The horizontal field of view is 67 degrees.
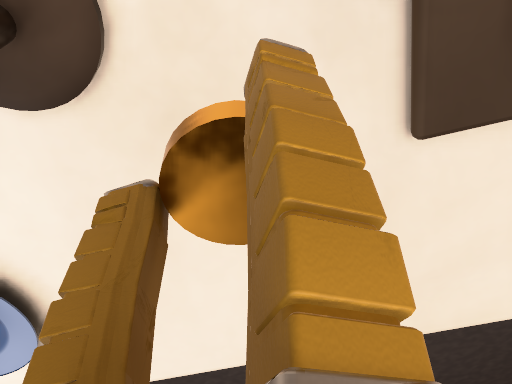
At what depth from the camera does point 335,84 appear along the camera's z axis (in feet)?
0.891

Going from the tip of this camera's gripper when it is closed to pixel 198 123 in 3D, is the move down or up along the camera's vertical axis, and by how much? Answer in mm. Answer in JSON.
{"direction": "up", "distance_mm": 18}

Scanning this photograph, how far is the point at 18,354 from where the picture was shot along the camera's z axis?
430 millimetres

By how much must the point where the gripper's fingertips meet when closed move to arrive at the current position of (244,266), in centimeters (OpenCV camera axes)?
(-0.6, 7.7, 24.3)

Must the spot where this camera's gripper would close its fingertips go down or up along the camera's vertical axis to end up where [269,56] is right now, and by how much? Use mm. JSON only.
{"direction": "up", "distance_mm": 31}

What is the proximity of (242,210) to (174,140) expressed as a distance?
0.118 ft

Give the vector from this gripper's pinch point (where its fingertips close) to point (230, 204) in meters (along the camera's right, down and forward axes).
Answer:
(-0.003, 0.008, 0.000)

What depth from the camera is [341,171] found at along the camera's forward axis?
63 mm

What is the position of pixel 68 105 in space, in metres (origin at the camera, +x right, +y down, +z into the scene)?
(-0.131, -0.060, 0.271)

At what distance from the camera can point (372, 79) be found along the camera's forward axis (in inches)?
10.65

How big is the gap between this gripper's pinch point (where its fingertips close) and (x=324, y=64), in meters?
0.155

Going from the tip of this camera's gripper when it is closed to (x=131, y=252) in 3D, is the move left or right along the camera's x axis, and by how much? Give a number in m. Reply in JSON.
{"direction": "left", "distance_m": 0.031}

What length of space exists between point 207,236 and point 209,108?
0.050 m

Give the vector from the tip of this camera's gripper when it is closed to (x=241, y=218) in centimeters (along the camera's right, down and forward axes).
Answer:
(0.0, 1.4, 0.5)

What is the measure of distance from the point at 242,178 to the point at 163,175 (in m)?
0.027

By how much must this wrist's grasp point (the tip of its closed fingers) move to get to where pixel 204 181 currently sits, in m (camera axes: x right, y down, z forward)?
(-0.012, 0.000, -0.007)

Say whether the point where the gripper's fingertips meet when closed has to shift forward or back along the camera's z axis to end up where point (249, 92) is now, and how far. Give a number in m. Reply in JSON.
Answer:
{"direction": "back", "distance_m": 0.037}

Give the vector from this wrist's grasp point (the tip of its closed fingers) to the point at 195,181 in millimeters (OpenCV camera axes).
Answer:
(-15, 0, -7)

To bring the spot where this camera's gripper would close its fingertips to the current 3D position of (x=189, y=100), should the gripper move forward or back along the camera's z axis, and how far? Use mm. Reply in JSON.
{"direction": "forward", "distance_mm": 132}

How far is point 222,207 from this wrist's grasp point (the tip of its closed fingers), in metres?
0.012
